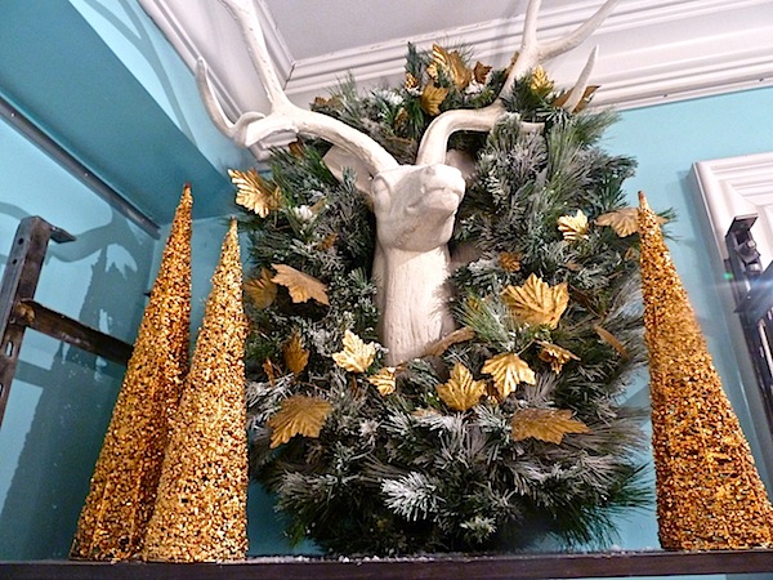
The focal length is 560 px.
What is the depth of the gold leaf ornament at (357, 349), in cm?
115.4
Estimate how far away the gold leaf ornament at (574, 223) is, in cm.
116.4
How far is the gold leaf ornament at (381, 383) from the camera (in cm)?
110.3
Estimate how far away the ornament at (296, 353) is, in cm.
118.7
